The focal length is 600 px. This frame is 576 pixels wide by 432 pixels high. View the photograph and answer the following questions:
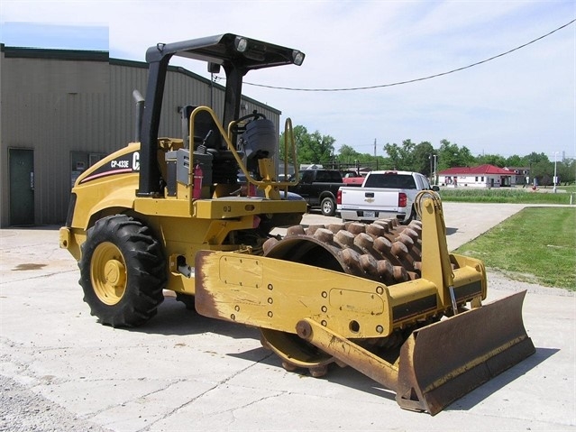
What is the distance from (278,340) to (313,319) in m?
0.71

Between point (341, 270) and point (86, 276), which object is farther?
point (86, 276)

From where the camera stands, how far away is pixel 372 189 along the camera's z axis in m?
16.2

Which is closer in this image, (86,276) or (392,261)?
(392,261)

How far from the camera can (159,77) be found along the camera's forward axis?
20.7ft

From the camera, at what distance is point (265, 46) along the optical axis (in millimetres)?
6266

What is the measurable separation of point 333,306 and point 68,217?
444 cm

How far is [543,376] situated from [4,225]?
49.1 feet

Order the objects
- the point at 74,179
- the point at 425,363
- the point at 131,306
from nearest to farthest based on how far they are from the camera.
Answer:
the point at 425,363 → the point at 131,306 → the point at 74,179

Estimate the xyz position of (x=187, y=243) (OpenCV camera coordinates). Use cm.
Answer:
(-105, 28, 628)

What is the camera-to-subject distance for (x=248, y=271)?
5.07 metres

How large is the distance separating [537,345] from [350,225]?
254cm

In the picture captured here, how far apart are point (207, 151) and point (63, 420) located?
10.3 feet

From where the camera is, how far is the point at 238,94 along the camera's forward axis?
7105 mm

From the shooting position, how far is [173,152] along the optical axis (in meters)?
6.16

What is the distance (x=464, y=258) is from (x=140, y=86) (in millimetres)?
16013

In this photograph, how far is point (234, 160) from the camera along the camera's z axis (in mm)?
6578

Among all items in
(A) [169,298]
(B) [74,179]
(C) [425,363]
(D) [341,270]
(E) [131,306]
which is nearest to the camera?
(C) [425,363]

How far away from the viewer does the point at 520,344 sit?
18.5 ft

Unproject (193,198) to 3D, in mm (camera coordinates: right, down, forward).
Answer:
(-934, -169, 5910)

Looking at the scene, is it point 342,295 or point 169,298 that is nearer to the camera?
point 342,295

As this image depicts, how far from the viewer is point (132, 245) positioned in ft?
20.3

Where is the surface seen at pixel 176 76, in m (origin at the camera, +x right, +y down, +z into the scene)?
(-3.80, -4.75, 20.38)
